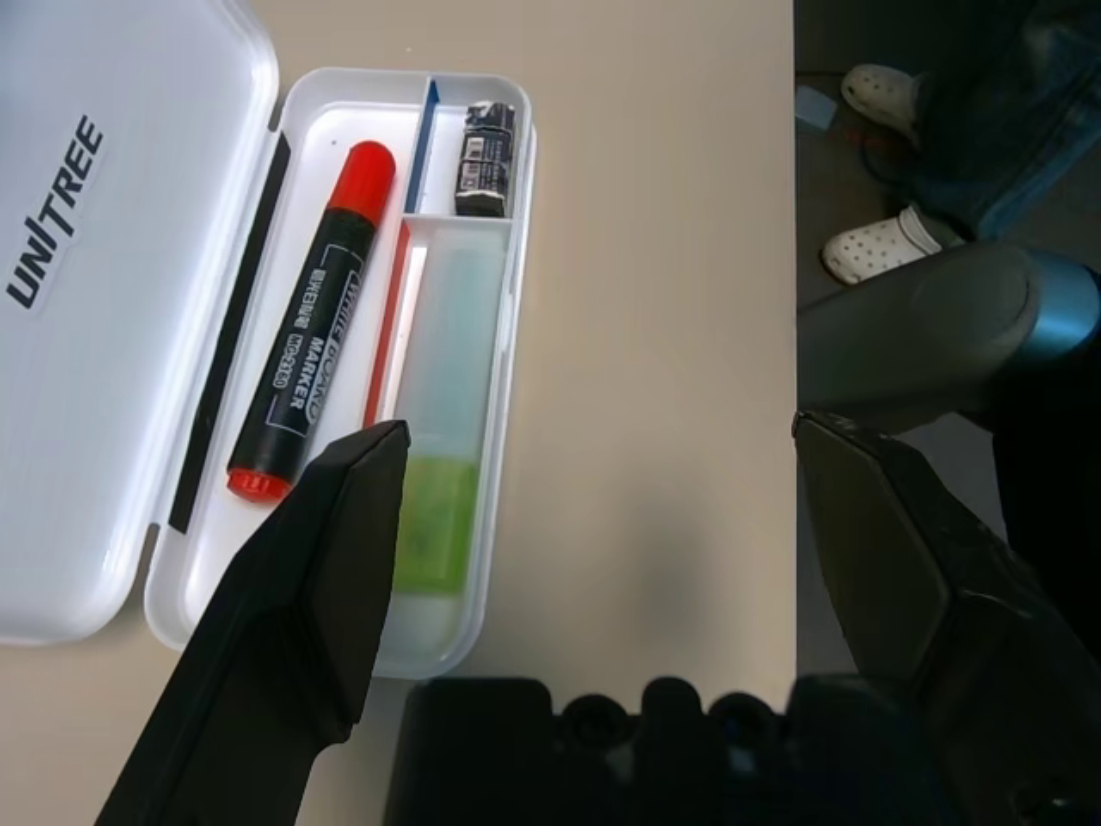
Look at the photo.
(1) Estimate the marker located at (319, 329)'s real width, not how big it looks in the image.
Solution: About 19 millimetres.
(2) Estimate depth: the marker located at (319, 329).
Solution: The marker located at (319, 329) sits about 202 millimetres away.
